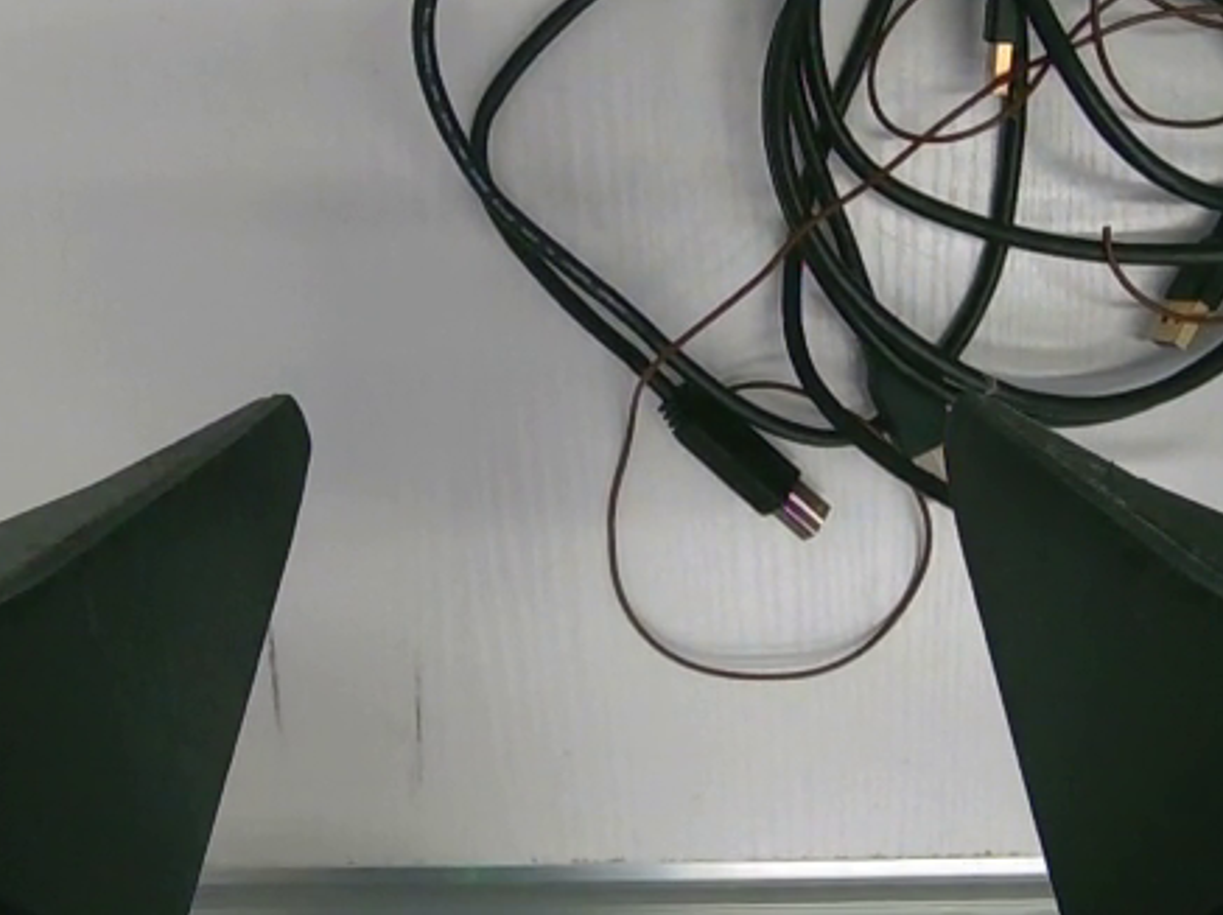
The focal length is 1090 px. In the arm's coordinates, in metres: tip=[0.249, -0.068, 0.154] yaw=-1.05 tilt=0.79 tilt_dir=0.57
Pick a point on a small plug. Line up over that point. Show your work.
Small plug: at (703, 429)
Going straight down, the gripper lands at: (624, 323)
Gap right in the image: about 0.021 m
Gap up in the image: about -0.028 m
Image right, in the arm's axes = (cos(yaw), sin(yaw)) = (cos(-1.05), sin(-1.05)) = (0.498, -0.867)
Image up, in the arm's axes = (-sin(yaw), cos(yaw)) = (0.867, 0.498)
Move = gap right * image right + gap up * image up = 0.021 * (0.498, -0.867) + (-0.028) * (0.867, 0.498) = (-0.014, -0.032) m
New position = tip + move = (0.249, -0.068) + (-0.014, -0.032) = (0.235, -0.100) m
Length of the move = sqrt((-0.014)^2 + (-0.032)^2) = 0.035 m
Already lined up (within 0.02 m)? 0.035 >= 0.02, so no
